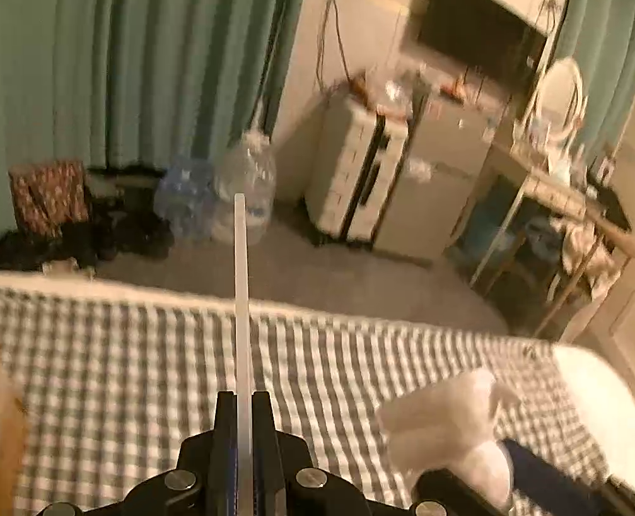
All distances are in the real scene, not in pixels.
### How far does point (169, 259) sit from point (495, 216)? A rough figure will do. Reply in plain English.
Measured point to point, point (495, 216) and point (169, 259) are 155 centimeters apart.

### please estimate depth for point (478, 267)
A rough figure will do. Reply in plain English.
Looking through the camera, point (478, 267) is about 184 centimeters away.

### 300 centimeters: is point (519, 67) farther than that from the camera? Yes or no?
no

